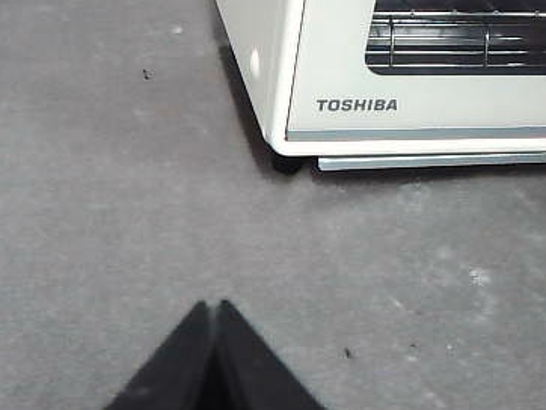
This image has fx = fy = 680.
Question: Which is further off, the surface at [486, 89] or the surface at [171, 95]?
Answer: surface at [171, 95]

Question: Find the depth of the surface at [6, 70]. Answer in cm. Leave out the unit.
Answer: 44.5

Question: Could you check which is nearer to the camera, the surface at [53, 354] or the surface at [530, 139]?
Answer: surface at [53, 354]

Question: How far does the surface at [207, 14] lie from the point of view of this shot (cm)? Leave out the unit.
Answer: 56.0

